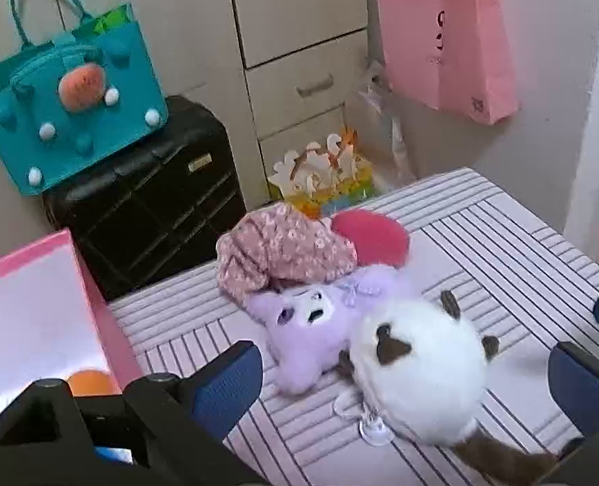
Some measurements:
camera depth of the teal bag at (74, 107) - 715 mm.
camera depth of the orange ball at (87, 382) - 299 mm.
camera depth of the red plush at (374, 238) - 365 mm.
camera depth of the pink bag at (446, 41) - 861 mm.
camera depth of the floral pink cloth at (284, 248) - 329 mm.
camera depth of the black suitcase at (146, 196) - 851 mm.
